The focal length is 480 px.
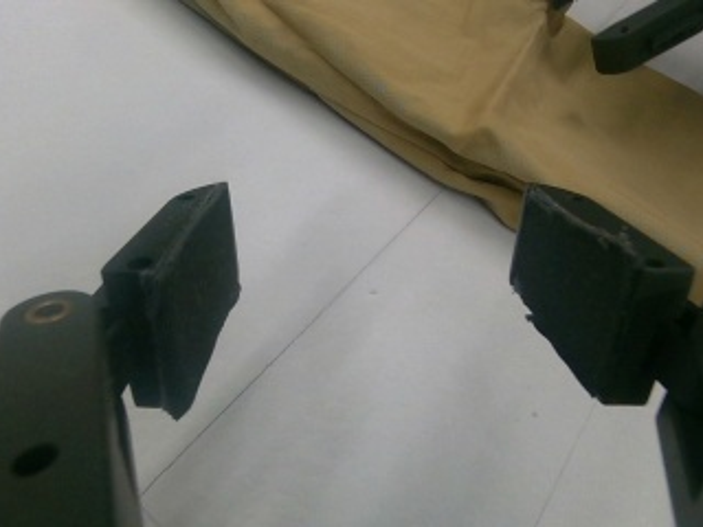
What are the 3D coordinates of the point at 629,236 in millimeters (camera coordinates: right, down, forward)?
(49, -5, 85)

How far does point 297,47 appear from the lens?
20.3cm

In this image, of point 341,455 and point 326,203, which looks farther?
point 326,203

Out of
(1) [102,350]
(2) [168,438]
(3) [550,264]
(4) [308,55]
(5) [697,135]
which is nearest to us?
(1) [102,350]

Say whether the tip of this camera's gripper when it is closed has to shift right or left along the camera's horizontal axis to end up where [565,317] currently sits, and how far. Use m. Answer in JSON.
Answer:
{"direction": "right", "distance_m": 0.040}

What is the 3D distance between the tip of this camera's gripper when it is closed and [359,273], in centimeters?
6.6

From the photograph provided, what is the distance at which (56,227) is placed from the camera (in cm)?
15.5

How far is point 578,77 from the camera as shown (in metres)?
0.25

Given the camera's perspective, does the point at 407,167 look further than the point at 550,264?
Yes

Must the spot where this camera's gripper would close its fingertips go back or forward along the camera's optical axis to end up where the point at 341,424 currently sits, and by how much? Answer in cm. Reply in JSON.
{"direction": "forward", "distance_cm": 3.8}

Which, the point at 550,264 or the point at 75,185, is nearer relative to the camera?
the point at 550,264

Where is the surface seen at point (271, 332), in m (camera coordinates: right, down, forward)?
(-0.026, 0.023, 0.155)

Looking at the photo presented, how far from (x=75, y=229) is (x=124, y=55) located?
8.8 cm

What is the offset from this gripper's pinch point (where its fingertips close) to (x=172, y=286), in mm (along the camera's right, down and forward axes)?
(-32, 8, -30)

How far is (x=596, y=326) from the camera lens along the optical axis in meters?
0.09

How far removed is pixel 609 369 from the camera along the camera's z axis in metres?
0.08

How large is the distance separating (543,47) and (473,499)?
0.723 ft

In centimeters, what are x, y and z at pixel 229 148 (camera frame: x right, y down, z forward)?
(-4.8, -4.6, 18.8)

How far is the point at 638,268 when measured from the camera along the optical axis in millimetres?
77

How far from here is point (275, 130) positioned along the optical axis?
19.8 centimetres

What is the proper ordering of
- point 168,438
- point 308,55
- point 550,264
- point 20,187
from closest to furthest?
point 550,264 → point 168,438 → point 20,187 → point 308,55

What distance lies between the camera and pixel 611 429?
16.6 cm

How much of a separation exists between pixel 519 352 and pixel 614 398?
8.7 cm

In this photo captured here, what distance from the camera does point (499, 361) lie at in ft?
0.55

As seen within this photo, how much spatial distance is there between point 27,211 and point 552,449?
19.1cm

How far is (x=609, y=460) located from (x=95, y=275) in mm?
180

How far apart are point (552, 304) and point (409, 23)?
192 millimetres
